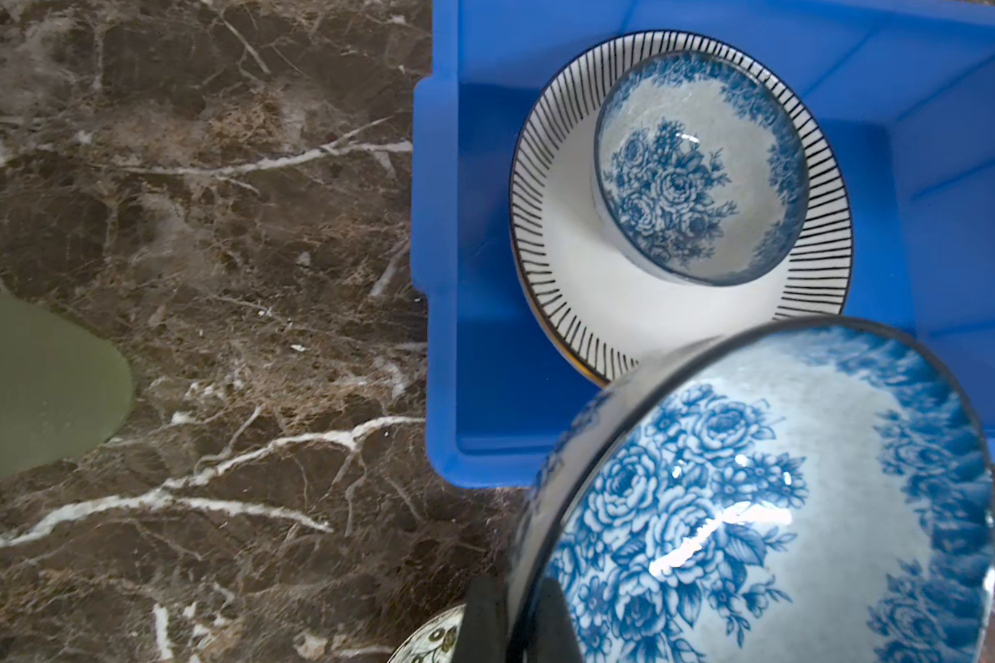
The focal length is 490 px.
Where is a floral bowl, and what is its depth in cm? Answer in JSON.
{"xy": [700, 179], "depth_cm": 29.2}
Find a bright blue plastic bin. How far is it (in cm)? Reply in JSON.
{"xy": [928, 85], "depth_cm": 33.4}
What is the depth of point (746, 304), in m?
0.295
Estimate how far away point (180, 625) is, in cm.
25.5
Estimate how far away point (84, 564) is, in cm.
25.2
